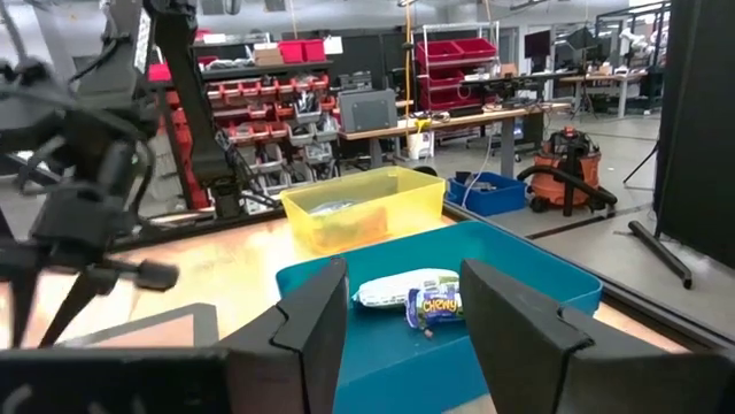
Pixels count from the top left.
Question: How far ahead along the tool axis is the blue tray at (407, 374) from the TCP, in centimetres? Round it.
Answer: Still 11 cm.

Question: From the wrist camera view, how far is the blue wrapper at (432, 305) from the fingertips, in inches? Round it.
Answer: The gap is 11 in.

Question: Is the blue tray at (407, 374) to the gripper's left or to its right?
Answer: Right, as far as I can tell.

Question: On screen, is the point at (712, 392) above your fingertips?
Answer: No.

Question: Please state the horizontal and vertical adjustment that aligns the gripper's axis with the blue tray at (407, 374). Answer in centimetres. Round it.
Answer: Shift 2 cm right and 15 cm down.

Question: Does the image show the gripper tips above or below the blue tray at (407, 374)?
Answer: In the image, the gripper tips are above the blue tray at (407, 374).

